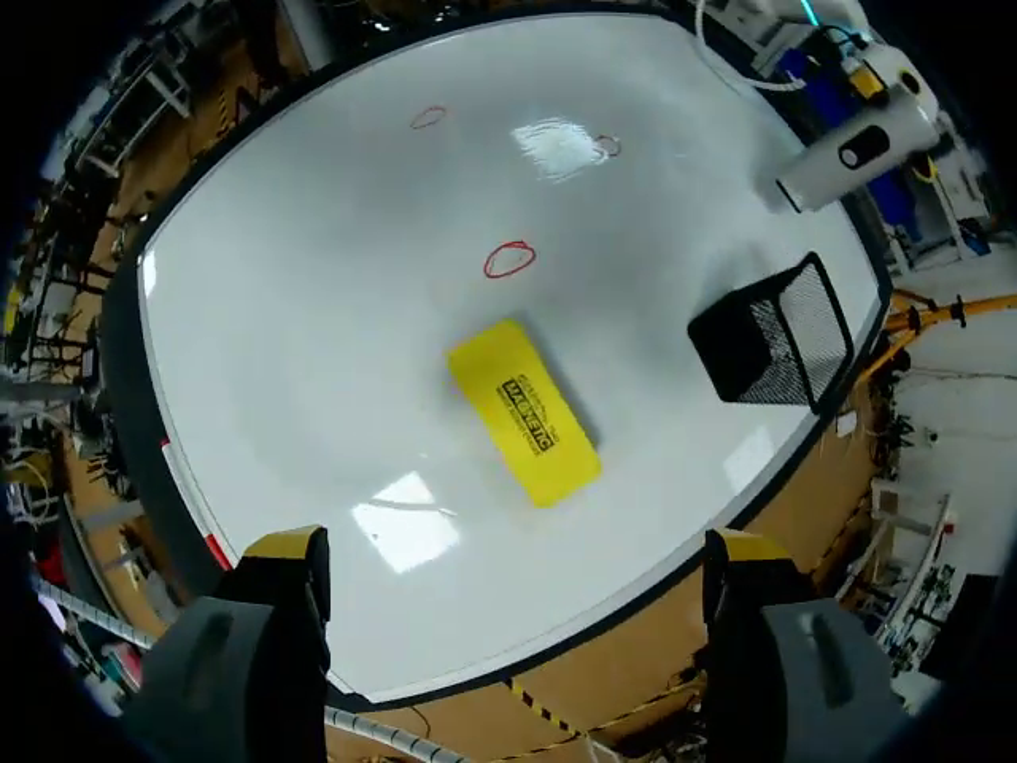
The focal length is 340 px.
Tell me if the yellow eraser seen at (499, 372) would slide into a 9 cm opening without touching the sides. True or false?
=> true
What length does the yellow eraser seen at (499, 372) have? Use centimetres.
=> 10.6
